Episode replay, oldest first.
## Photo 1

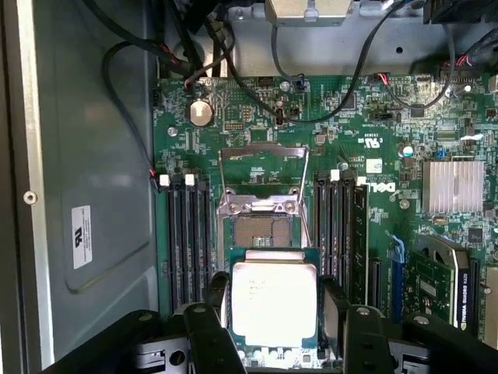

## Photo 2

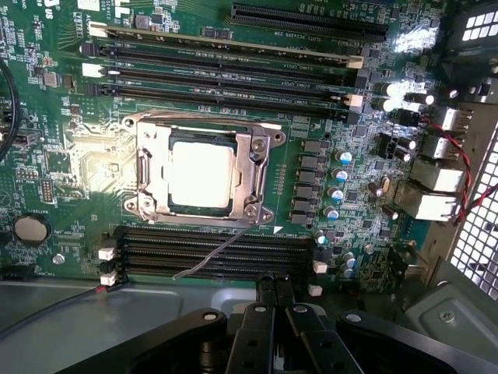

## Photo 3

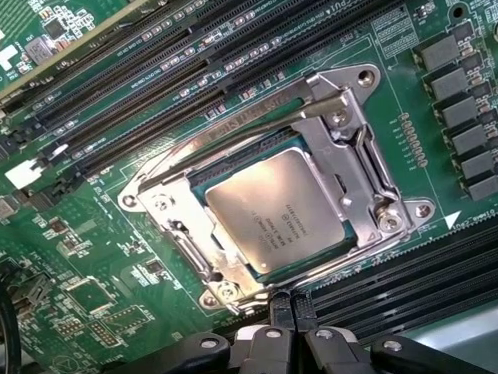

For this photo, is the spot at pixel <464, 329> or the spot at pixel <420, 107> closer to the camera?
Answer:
the spot at pixel <420, 107>
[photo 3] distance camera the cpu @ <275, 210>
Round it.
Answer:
approximately 14 centimeters
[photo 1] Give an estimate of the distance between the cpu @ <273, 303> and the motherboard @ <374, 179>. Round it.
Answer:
approximately 16 centimeters
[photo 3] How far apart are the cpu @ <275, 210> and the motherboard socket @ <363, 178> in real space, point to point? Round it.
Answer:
approximately 3 centimeters
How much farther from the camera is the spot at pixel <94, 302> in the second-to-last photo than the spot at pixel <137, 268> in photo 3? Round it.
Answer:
5 centimeters
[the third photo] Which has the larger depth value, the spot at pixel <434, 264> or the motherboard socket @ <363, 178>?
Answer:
the spot at pixel <434, 264>
